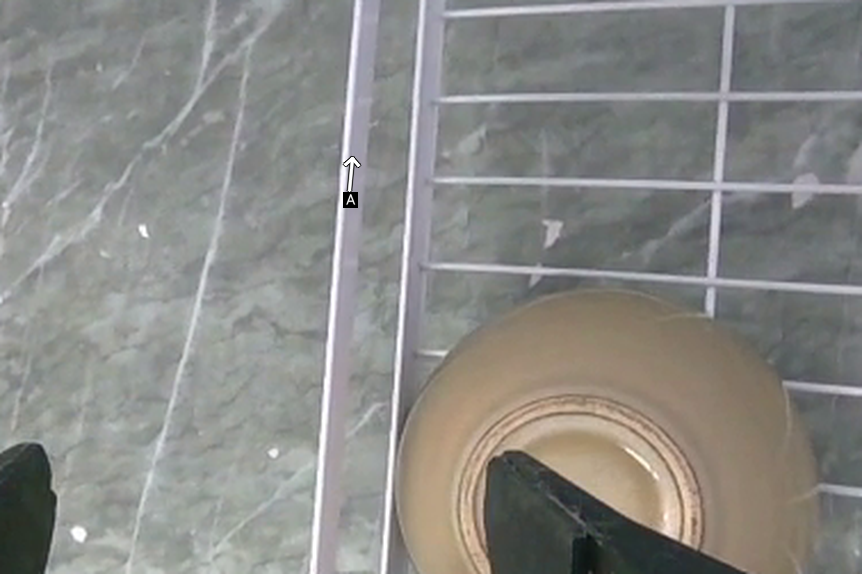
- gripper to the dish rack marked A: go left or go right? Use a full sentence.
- The lateral correction needed for the dish rack marked A is to the right.
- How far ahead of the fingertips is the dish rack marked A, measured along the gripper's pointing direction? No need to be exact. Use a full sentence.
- The along-axis distance from the fingertips to the dish rack marked A works out to 10 centimetres.
